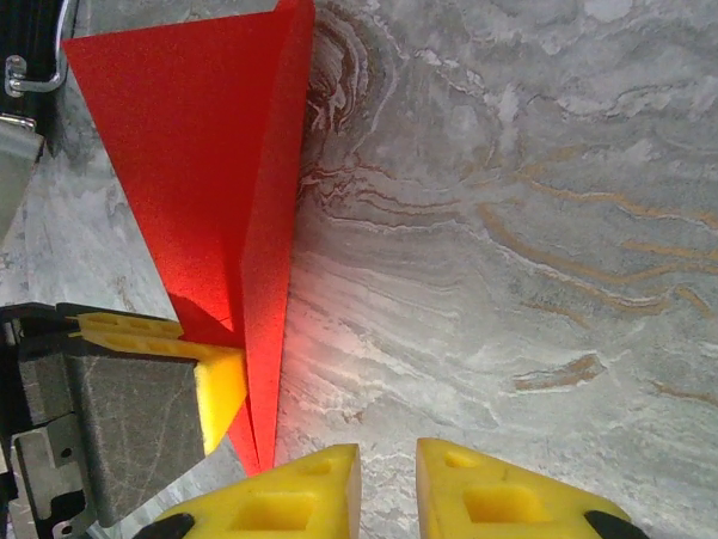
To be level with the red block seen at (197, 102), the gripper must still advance 10.2 cm.
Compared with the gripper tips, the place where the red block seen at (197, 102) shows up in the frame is higher.
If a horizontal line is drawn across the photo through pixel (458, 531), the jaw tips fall above it.
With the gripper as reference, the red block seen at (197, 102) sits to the left.
